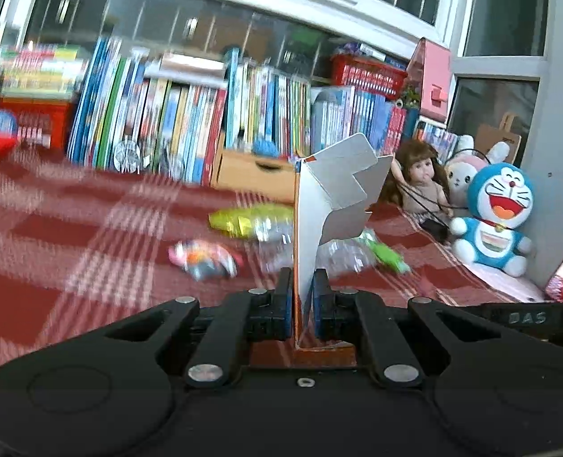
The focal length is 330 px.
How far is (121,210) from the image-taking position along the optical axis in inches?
18.36

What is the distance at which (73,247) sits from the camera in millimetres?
331

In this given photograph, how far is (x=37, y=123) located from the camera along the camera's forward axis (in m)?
0.57

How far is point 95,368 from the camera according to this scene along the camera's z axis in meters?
0.06

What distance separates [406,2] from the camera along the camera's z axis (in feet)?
2.97

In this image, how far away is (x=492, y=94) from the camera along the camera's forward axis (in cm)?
82.5

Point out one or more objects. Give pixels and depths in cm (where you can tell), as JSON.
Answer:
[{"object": "pink rabbit plush", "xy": [464, 173]}, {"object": "blue cat plush toy", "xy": [498, 213], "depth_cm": 61.0}, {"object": "opened cardboard box", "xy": [334, 200]}, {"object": "yellow-green wrapper", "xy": [249, 220], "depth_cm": 48.7}]

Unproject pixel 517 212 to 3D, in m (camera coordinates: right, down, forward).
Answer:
(0.510, -0.023, 0.596)

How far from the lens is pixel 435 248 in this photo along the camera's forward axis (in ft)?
2.07

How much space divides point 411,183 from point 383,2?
599 millimetres

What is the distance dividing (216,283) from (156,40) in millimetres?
861

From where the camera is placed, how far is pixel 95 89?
612 mm

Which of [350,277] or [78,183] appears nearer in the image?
[350,277]

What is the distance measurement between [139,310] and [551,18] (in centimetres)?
109.1

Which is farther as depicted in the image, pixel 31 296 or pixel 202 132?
pixel 202 132

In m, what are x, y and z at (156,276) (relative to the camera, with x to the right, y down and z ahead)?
(-0.134, 0.053, 0.338)

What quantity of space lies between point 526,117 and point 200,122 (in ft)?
2.79

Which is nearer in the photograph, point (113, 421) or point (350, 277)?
point (113, 421)
